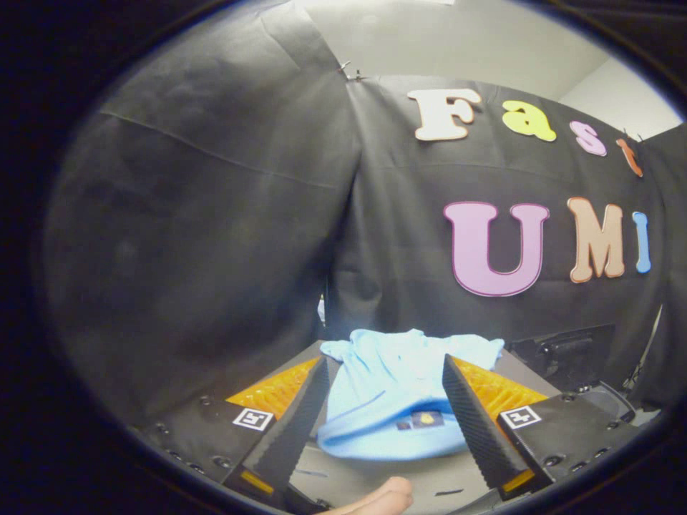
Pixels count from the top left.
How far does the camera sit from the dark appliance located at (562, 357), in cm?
The depth is 30.3 cm.
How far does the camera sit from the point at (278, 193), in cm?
The depth is 46.7 cm.
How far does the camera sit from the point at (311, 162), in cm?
The depth is 53.5 cm.
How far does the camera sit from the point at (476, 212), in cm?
The depth is 58.5 cm.
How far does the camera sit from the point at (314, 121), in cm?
The depth is 54.3 cm.
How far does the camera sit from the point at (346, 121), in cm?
The depth is 64.5 cm.
